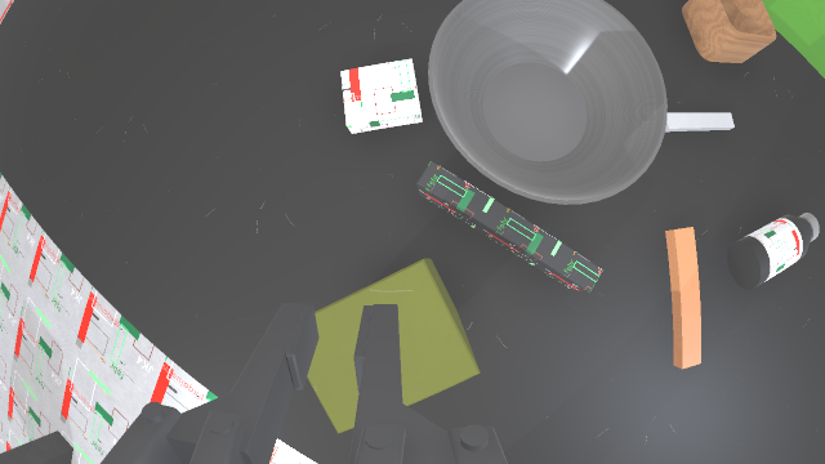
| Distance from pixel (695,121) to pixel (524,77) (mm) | 174 |
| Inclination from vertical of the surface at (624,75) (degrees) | 33 |
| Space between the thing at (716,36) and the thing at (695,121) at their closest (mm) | 62 |
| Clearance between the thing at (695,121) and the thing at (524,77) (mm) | 57 |
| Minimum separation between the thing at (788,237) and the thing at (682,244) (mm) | 47 |
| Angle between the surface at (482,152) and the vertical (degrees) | 35 |
